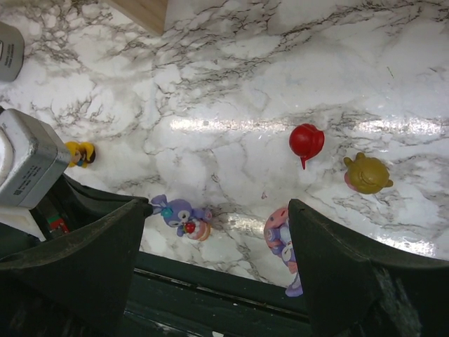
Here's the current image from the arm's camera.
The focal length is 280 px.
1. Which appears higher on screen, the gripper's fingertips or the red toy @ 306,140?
The red toy @ 306,140.
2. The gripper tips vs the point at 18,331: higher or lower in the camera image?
Higher.
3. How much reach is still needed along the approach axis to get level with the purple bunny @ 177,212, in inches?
Approximately 3.5 in.
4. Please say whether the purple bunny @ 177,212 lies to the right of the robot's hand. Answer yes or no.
No.
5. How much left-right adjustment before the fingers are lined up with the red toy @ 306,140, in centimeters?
Right: 8.6 cm.
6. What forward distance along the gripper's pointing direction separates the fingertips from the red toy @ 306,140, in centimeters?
Approximately 11.6 cm.
